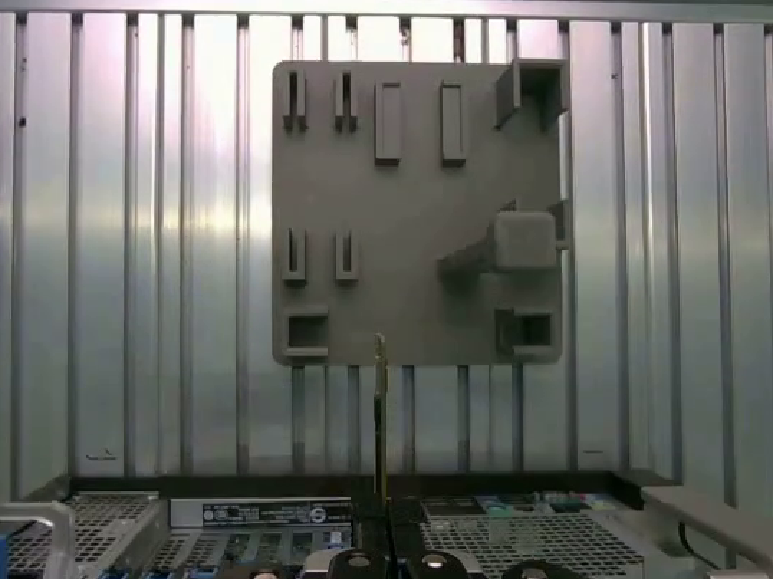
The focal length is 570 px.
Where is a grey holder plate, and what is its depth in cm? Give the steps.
Location: (423, 232)
Edges: (420, 63), (420, 364)
Size in pixels = 364 - 63 = 301 px
Physical size: about 21.6 cm
Depth = focal length * physical size / size in pixels = 570 * 21.6 / 301 = 40.9 cm
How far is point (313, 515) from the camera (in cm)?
38.6
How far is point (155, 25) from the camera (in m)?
0.411
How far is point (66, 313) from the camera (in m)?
0.402
